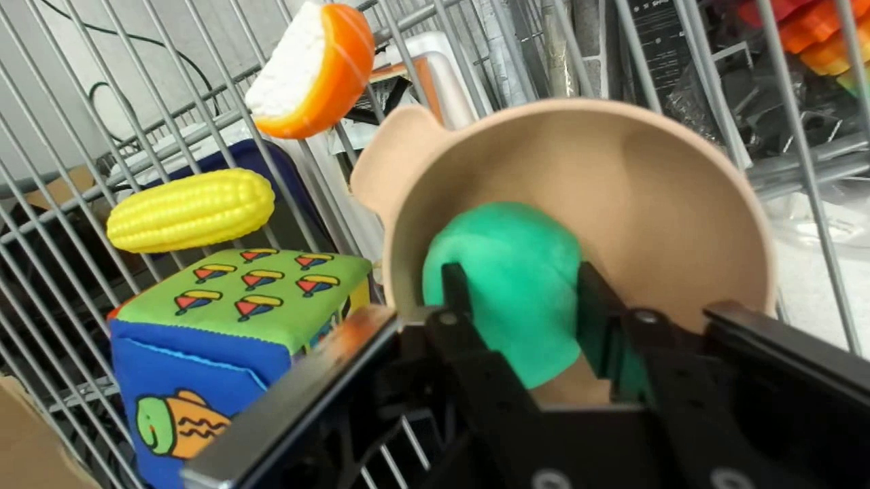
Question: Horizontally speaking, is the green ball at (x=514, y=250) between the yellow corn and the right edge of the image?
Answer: Yes

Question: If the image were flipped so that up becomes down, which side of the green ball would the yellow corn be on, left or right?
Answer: Left

